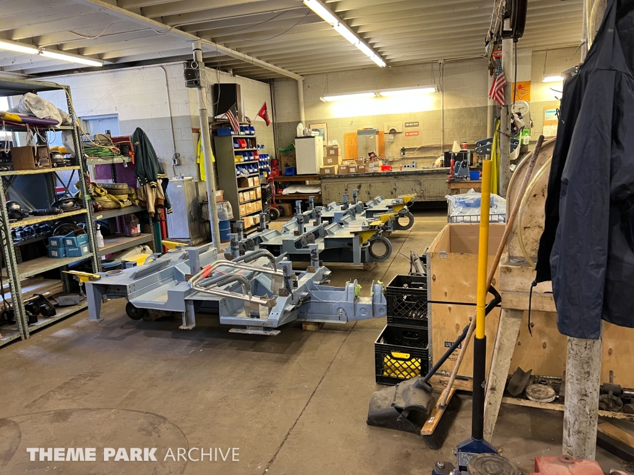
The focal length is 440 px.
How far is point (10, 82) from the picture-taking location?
4.45 metres

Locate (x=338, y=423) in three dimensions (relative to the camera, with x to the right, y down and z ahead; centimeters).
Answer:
(13, 114, 271)

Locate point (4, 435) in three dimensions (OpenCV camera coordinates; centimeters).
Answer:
(-200, 127, 283)

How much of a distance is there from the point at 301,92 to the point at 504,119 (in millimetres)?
7175

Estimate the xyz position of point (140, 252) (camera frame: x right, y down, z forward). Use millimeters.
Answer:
(-2676, 220, 6695)

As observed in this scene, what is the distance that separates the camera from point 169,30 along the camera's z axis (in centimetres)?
650

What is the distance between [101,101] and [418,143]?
7485 millimetres

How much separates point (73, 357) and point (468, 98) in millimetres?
10323

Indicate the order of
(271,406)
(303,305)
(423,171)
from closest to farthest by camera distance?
(271,406) → (303,305) → (423,171)

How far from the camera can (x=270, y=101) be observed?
12391 millimetres

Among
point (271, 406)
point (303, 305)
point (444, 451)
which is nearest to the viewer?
point (444, 451)

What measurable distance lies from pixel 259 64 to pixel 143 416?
324 inches

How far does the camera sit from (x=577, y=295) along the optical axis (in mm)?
1492

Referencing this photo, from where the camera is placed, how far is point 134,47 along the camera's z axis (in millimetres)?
7730

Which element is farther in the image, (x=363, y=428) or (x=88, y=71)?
(x=88, y=71)

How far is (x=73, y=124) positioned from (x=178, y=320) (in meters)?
2.67

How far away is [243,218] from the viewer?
9.41 metres

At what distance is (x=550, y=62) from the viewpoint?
10445mm

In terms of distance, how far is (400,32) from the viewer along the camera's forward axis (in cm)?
809

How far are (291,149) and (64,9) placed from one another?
7267 millimetres

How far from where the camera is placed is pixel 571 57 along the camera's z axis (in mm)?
10211

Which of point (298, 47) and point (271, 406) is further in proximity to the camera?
point (298, 47)
